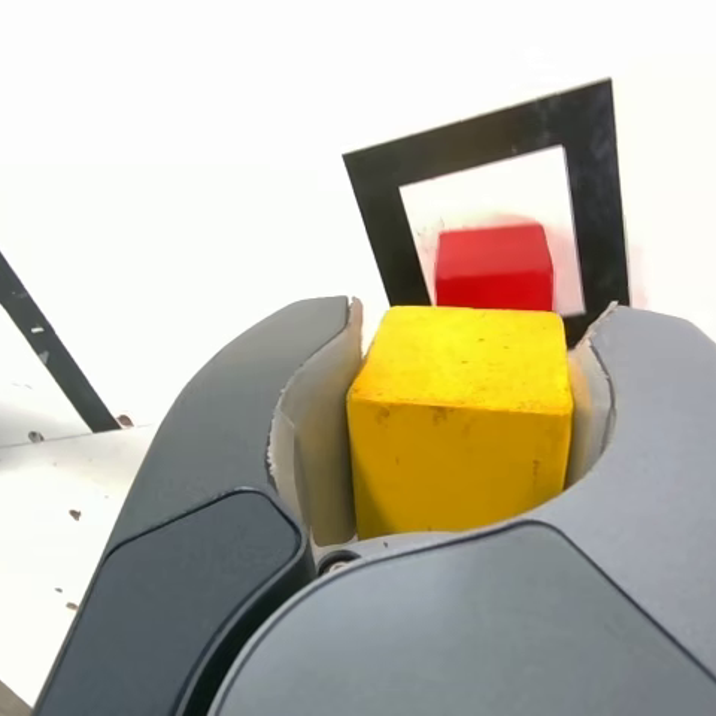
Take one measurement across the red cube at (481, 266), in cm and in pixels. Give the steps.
Physical size ≈ 3.9 cm
Opposite edges: (436, 266), (551, 266)
Size in pixels = 551 - 436 = 115 px
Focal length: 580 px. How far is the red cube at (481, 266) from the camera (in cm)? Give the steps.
Depth = focal length × physical size / size in pixels = 580 × 3.9 / 115 = 19.7 cm
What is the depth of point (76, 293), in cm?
27.7
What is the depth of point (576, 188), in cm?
21.5
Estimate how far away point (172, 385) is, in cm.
30.1
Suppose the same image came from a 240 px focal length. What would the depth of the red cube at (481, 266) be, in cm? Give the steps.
Depth = focal length × physical size / size in pixels = 240 × 3.9 / 115 = 8.1 cm
